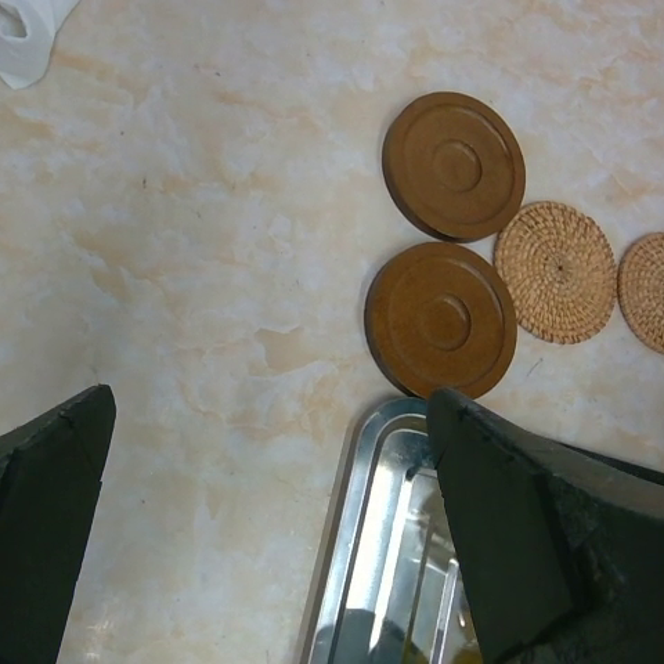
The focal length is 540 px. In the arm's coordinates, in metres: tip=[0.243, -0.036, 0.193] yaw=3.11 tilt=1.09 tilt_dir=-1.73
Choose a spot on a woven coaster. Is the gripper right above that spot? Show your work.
Woven coaster: pixel (554, 256)
Going straight down, the gripper lands at: (199, 423)
Error right in the image ~ 0.255 m
Error up in the image ~ 0.123 m
Image right, in the arm's axes = (cos(yaw), sin(yaw)) = (cos(3.11), sin(3.11)) = (-1.000, 0.032)
Image up, in the arm's axes = (-sin(yaw), cos(yaw)) = (-0.032, -1.000)
Move = error right * image right + error up * image up = 0.255 * (-1.000, 0.032) + 0.123 * (-0.032, -1.000) = (-0.259, -0.115) m
Goal = tip + move = (0.243, -0.036) + (-0.259, -0.115) = (-0.016, -0.151) m
Distance to move = sqrt((-0.259)**2 + (-0.115)**2) = 0.283 m
Lined up (within 0.02 m)? 0.283 >= 0.02, so no
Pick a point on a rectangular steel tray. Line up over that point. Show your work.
Rectangular steel tray: pixel (388, 601)
Going straight down, the gripper lands at: (199, 423)
Error right in the image ~ 0.118 m
Error up in the image ~ -0.107 m
Image right, in the arm's axes = (cos(yaw), sin(yaw)) = (cos(3.11), sin(3.11)) = (-1.000, 0.032)
Image up, in the arm's axes = (-sin(yaw), cos(yaw)) = (-0.032, -1.000)
Move = error right * image right + error up * image up = 0.118 * (-1.000, 0.032) + (-0.107) * (-0.032, -1.000) = (-0.115, 0.111) m
Goal = tip + move = (0.243, -0.036) + (-0.115, 0.111) = (0.128, 0.075) m
Distance to move = sqrt((-0.115)**2 + 0.111**2) = 0.160 m
Lined up to begin with (within 0.02 m)? 0.160 >= 0.02, so no
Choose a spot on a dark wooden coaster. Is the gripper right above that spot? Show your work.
Dark wooden coaster: pixel (440, 311)
Going straight down, the gripper lands at: (199, 423)
Error right in the image ~ 0.159 m
Error up in the image ~ 0.076 m
Image right, in the arm's axes = (cos(yaw), sin(yaw)) = (cos(3.11), sin(3.11)) = (-1.000, 0.032)
Image up, in the arm's axes = (-sin(yaw), cos(yaw)) = (-0.032, -1.000)
Move = error right * image right + error up * image up = 0.159 * (-1.000, 0.032) + 0.076 * (-0.032, -1.000) = (-0.161, -0.071) m
Goal = tip + move = (0.243, -0.036) + (-0.161, -0.071) = (0.082, -0.107) m
Distance to move = sqrt((-0.161)**2 + (-0.071)**2) = 0.176 m
Lined up (within 0.02 m)? 0.176 >= 0.02, so no
